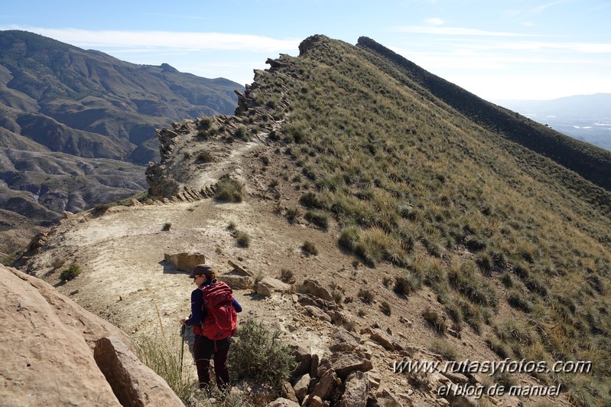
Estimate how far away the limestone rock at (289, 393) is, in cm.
551.6
